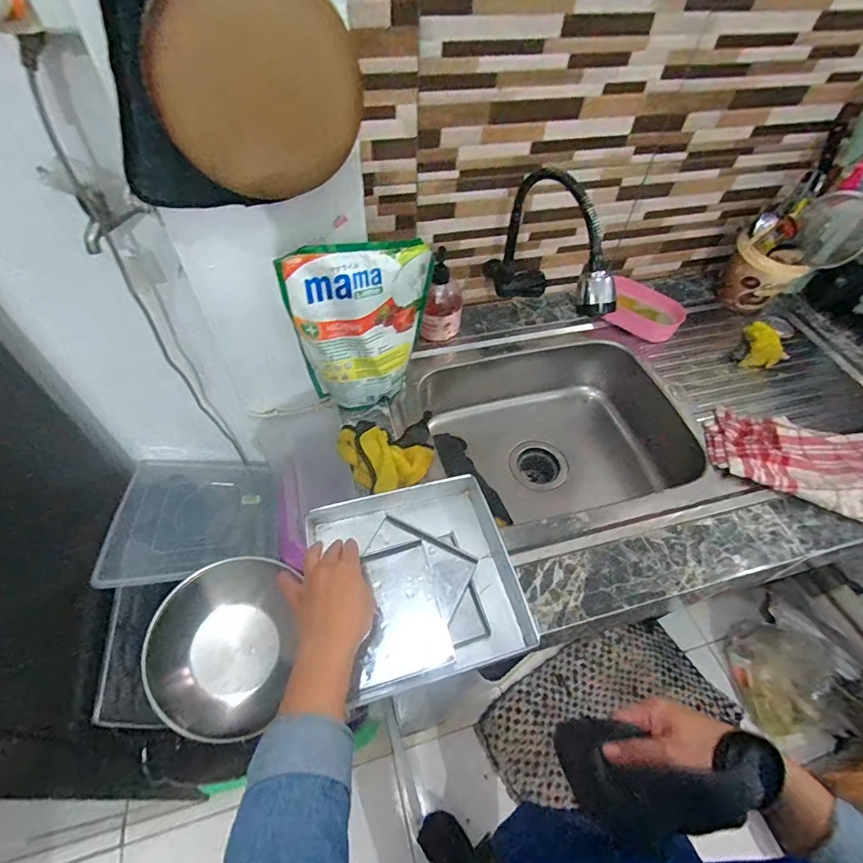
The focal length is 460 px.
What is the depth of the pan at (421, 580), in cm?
56.9
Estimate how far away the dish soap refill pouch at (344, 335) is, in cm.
65.9
